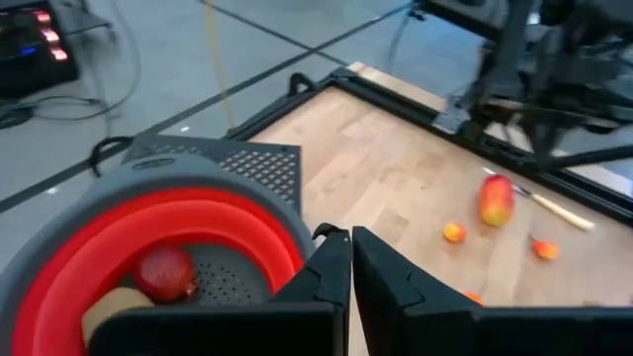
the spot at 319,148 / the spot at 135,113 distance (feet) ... 5.8
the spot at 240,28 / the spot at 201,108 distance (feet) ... 4.6
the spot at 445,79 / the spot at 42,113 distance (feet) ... 9.8
